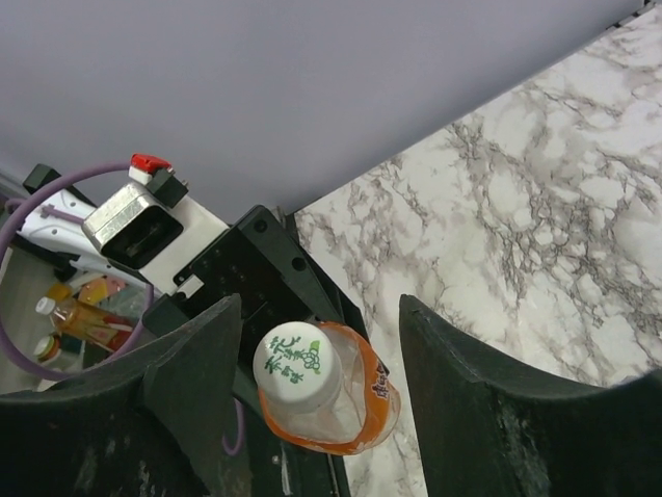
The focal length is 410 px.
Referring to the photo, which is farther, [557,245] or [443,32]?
[443,32]

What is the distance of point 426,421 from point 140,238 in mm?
196

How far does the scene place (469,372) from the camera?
76mm

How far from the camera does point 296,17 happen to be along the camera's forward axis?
0.593m

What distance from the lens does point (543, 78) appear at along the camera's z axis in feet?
2.243

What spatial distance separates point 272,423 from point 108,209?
14.5cm

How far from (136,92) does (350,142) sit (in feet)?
1.209

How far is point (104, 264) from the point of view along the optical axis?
502 mm

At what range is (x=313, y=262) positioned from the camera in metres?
0.256

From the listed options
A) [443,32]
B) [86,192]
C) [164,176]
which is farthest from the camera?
[86,192]

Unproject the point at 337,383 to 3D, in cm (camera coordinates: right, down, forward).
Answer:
(0.2, 4.9, 14.9)

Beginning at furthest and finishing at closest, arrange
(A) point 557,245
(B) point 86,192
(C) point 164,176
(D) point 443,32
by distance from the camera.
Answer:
(B) point 86,192, (D) point 443,32, (A) point 557,245, (C) point 164,176

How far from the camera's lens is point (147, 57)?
23.14 inches

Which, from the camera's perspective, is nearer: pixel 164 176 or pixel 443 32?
pixel 164 176

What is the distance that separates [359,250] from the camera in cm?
69.9

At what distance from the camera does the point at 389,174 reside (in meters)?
0.753

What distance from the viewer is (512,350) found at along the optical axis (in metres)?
0.494

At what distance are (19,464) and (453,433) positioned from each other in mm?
67

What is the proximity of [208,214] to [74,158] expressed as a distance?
1.823ft

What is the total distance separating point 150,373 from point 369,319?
0.554 m

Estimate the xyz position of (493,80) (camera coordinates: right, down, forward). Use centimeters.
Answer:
(29.5, -30.6, 73.6)

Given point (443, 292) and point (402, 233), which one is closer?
point (443, 292)

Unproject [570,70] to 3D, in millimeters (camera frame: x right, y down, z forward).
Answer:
(396, -295, 665)
